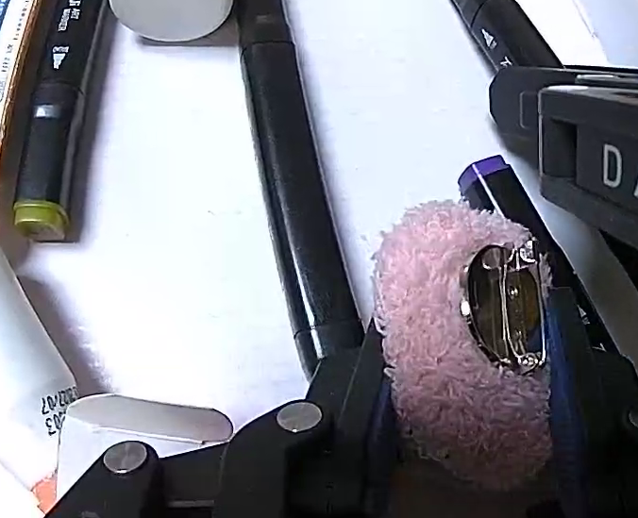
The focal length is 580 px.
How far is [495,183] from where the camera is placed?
135 mm

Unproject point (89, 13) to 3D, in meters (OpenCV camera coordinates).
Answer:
(-0.066, -0.061, 0.139)

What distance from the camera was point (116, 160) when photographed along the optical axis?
141mm

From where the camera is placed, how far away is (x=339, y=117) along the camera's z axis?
0.496 feet

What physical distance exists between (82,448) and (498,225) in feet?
0.277

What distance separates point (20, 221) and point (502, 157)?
11.9cm

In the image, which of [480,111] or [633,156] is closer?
[633,156]

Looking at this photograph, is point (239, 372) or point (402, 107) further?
point (402, 107)

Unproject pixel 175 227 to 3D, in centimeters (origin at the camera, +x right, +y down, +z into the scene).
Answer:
(-3.5, -0.6, 13.7)

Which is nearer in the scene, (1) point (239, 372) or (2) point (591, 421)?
(2) point (591, 421)

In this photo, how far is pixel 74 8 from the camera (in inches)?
5.40

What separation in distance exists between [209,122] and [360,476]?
0.103 metres

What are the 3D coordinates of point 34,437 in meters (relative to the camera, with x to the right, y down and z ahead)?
(-0.054, 0.034, 0.095)

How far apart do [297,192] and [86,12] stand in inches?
3.07

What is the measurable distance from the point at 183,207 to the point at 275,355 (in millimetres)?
41

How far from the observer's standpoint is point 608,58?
0.553 ft

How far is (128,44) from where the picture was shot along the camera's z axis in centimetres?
15.2

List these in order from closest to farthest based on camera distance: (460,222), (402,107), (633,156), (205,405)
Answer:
(633,156) → (460,222) → (205,405) → (402,107)

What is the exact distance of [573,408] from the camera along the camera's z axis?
7.5 centimetres

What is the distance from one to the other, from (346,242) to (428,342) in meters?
0.053

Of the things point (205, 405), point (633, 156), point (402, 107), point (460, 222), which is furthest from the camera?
point (402, 107)

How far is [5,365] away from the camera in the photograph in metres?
0.098

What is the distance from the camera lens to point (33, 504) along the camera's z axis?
96 mm
